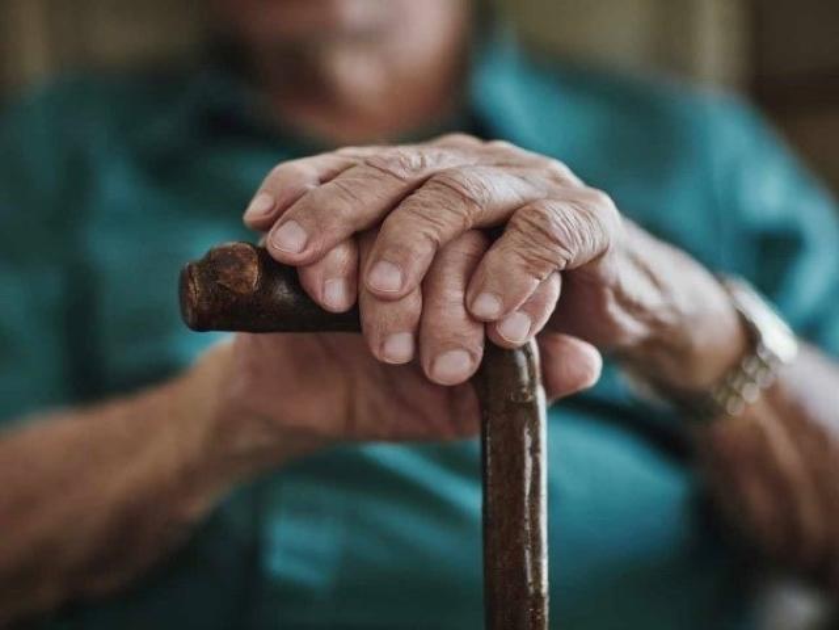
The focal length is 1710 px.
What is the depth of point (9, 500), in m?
0.822
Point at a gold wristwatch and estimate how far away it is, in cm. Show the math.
Position in the image: (743, 373)
Edge pixels: (675, 408), (783, 320)
Size in the image = √((783 - 675)² + (408 - 320)²) = 139 px
Physical size ≈ 6.2 cm
Distance = focal length × physical size / size in the image = 1710 × 6.2 / 139 = 76.3 cm
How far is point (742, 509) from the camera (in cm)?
85.6
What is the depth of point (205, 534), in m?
0.841
